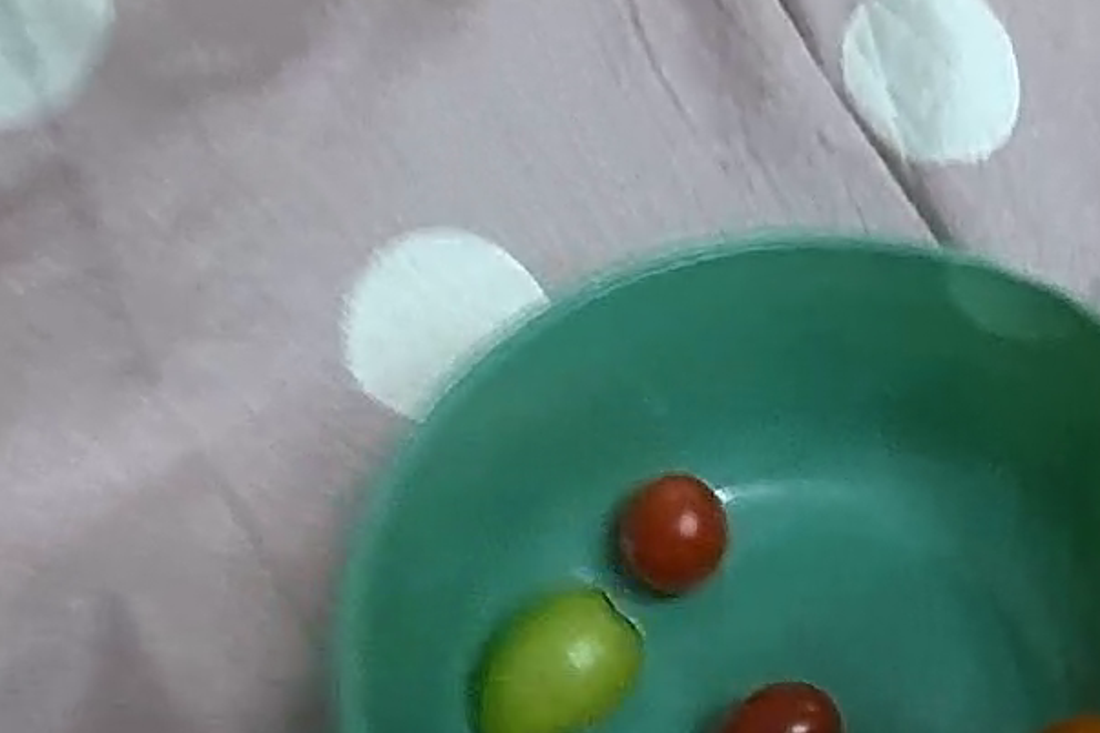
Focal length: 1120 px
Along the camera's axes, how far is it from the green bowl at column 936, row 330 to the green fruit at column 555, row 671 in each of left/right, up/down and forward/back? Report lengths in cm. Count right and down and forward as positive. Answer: (-9.7, 8.2, -1.4)
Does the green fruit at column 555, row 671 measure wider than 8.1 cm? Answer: no
